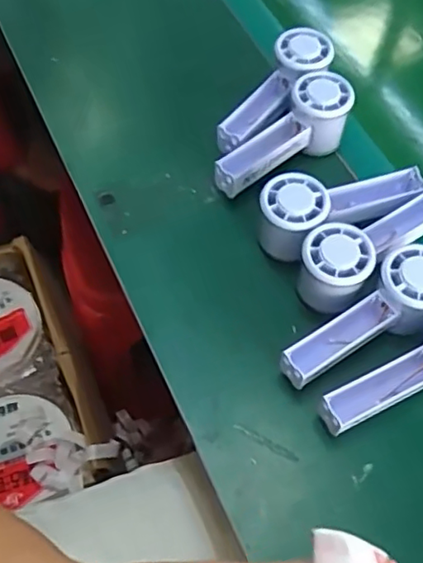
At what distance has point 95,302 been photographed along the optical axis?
88.5cm

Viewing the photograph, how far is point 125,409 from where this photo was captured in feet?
3.810

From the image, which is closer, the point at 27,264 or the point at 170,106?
the point at 170,106

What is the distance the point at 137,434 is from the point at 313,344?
2.537ft

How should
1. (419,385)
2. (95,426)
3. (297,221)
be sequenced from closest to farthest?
(419,385) < (297,221) < (95,426)

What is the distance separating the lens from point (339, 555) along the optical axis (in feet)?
0.753

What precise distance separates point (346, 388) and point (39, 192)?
1.012 meters

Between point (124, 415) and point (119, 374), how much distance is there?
0.293 feet

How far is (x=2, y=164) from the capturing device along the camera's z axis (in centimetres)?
122.5

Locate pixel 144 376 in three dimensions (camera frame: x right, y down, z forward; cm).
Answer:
(-12.9, 18.6, 114.0)

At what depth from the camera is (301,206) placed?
491mm

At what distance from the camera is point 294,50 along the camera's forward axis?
23.19 inches

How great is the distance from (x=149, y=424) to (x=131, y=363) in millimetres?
135

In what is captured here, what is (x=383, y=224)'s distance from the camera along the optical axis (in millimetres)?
518

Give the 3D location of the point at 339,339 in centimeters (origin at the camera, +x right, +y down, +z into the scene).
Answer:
(10.3, 4.7, 46.8)

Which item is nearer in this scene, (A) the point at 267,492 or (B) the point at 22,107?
(A) the point at 267,492

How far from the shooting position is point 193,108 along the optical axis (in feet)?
2.876

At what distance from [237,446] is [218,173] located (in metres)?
0.246

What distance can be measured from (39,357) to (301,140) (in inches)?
23.33

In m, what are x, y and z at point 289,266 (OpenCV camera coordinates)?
(0.072, -0.014, 0.540)

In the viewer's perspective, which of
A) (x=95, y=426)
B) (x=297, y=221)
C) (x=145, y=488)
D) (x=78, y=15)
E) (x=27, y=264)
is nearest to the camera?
(x=297, y=221)

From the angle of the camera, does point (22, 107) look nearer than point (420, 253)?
No

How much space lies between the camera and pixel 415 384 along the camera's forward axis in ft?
1.418
